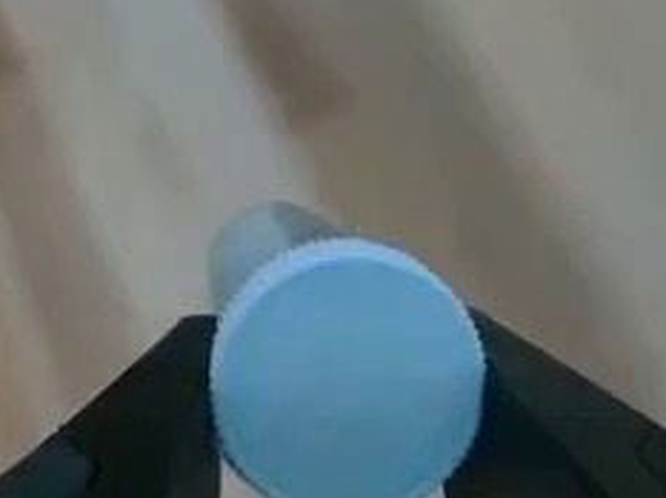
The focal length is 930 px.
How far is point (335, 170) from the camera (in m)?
0.403
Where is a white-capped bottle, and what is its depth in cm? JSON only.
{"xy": [344, 382], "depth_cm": 8.6}
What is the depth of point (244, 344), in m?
0.086
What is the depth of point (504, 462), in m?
0.082
